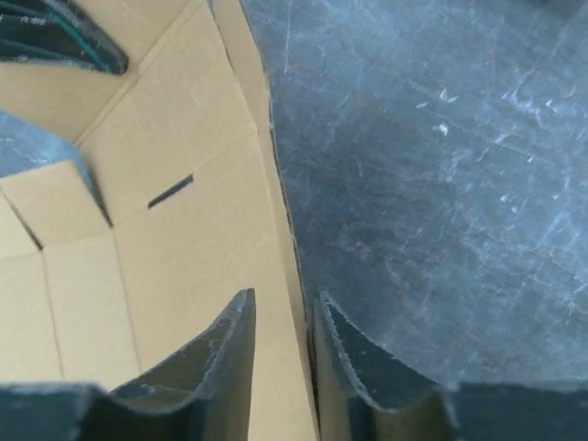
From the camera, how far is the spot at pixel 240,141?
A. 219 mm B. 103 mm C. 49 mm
A.
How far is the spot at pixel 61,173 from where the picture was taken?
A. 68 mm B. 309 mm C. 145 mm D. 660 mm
B.
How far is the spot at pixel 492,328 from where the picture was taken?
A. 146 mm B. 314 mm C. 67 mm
B.
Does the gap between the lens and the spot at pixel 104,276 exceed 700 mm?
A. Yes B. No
B.
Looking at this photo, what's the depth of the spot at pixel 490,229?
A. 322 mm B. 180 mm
A.
